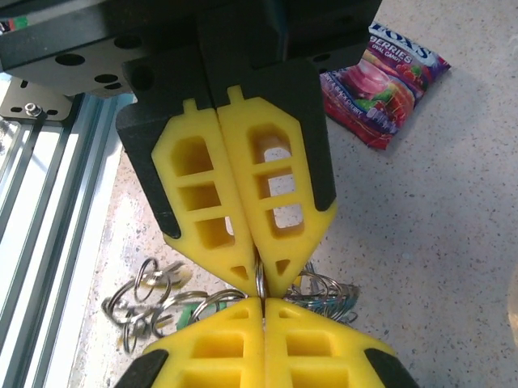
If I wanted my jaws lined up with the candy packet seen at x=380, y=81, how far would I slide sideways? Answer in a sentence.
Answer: Relative to the jaws, the side-to-side position of the candy packet seen at x=380, y=81 is 12.6 cm to the right.
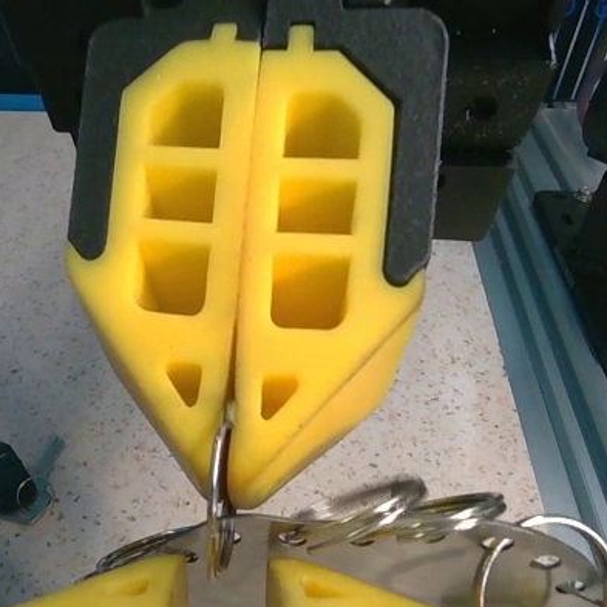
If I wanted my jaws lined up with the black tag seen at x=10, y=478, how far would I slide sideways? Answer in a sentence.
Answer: Relative to the jaws, the side-to-side position of the black tag seen at x=10, y=478 is 10.8 cm to the left.
